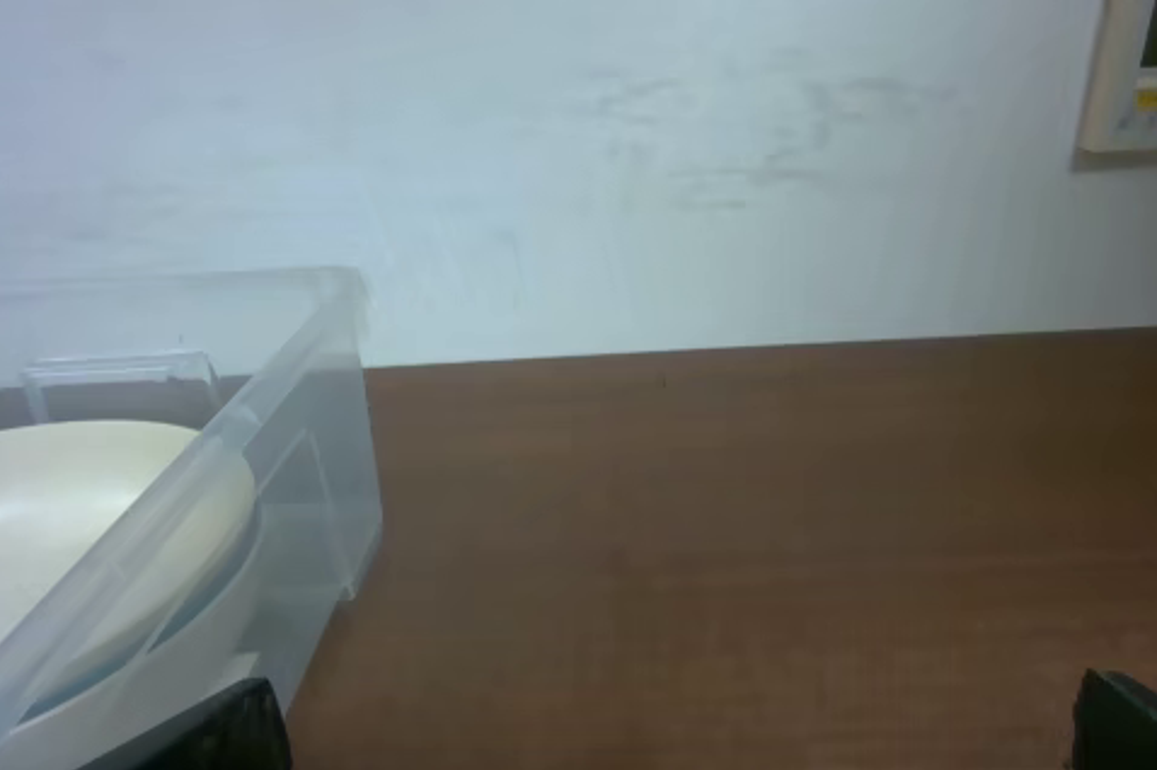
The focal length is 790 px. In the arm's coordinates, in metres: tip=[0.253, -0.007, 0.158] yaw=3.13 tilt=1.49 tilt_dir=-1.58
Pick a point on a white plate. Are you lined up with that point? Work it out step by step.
White plate: pixel (8, 495)
Going straight down, the gripper lands: below the image
Error right in the image ≈ -0.312 m
Error up in the image ≈ 0.236 m
Image right, in the arm's axes = (cos(yaw), sin(yaw)) = (cos(3.13), sin(3.13)) = (-1.000, 0.012)
Image up, in the arm's axes = (-sin(yaw), cos(yaw)) = (-0.012, -1.000)
Move = error right × image right + error up × image up = -0.312 × (-1.000, 0.012) + 0.236 × (-0.012, -1.000) = (0.309, -0.240) m
Target = tip + move = (0.253, -0.007) + (0.309, -0.240) = (0.562, -0.247) m
Distance to move = √(0.309² + (-0.240)²) = 0.391 m
Lined up (within 0.02 m)? 0.391 ≥ 0.02, so no
